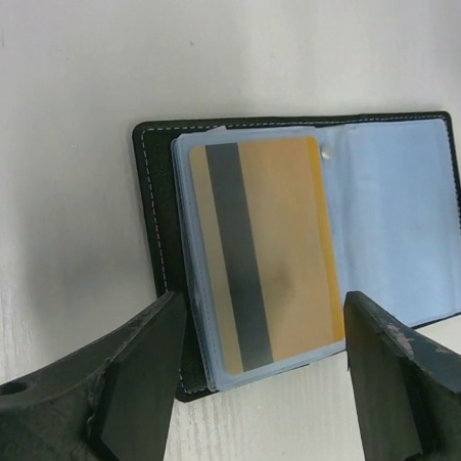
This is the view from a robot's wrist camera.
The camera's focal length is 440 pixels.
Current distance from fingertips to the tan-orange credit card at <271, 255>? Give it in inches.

The gap is 1.2 in.

